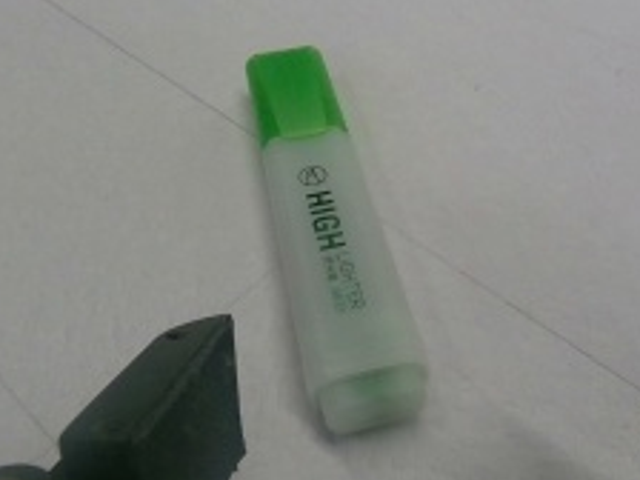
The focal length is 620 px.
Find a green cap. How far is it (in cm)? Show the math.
Position in the image: (295, 101)
Edge pixels: (255, 101), (331, 86)
Apparent size = sqrt((331 - 255)^2 + (101 - 86)^2) = 77 px
Physical size: about 2.2 cm
Depth = focal length * physical size / apparent size = 620 * 2.2 / 77 = 17.7 cm
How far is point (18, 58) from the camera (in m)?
0.208
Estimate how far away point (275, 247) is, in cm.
16.2
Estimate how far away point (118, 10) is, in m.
0.223
